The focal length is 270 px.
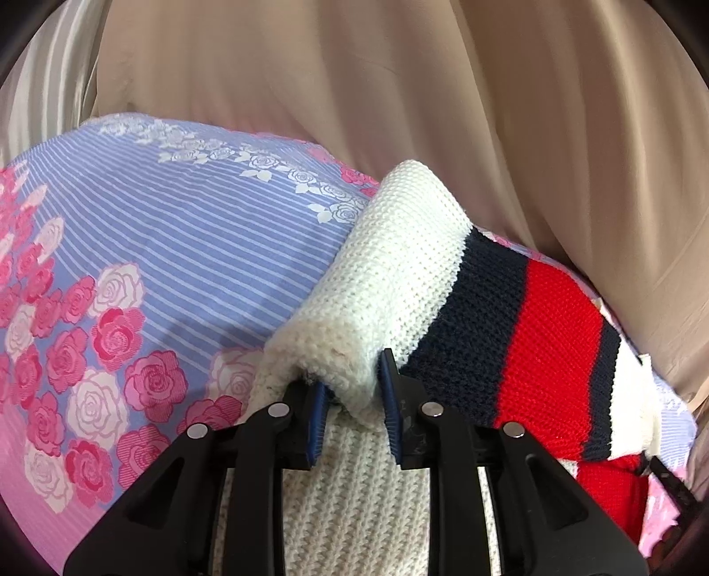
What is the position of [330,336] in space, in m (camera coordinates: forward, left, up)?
(0.099, 0.007, -0.016)

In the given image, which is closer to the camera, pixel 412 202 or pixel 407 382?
pixel 407 382

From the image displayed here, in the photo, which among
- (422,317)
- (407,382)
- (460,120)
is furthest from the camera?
(460,120)

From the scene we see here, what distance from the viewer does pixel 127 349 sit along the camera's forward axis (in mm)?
96

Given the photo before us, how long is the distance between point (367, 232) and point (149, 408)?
0.451ft

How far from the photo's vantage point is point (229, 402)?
0.10 m

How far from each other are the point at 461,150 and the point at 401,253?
22.7cm

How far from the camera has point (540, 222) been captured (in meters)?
0.29

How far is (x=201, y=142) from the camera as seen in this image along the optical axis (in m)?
0.20

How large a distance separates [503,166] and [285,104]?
0.930ft

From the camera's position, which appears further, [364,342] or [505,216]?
[505,216]

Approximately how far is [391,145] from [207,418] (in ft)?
1.07

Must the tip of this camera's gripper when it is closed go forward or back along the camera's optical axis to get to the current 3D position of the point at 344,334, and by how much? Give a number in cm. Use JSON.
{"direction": "back", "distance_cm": 2.9}

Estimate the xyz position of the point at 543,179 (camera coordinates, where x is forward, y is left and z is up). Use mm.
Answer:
(259, -242, 141)

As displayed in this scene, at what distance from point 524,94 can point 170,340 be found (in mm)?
378

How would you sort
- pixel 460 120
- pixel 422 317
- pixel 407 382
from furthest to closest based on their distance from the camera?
pixel 460 120 > pixel 422 317 > pixel 407 382

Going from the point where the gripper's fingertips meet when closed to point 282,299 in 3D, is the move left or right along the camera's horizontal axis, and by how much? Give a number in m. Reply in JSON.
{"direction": "left", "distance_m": 0.035}

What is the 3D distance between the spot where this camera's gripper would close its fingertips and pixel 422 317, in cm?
4.7

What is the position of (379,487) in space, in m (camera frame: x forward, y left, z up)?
(0.097, -0.013, -0.085)

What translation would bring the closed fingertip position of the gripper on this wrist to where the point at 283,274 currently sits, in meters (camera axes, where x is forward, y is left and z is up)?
(0.016, 0.036, 0.045)

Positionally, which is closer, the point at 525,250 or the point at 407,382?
the point at 407,382

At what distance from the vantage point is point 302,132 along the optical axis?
0.30 m

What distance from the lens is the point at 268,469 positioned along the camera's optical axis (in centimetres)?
5.4

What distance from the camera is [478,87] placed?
0.22m

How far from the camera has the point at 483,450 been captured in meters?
0.06

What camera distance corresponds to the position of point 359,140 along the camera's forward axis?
0.989 feet

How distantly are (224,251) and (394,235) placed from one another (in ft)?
0.31
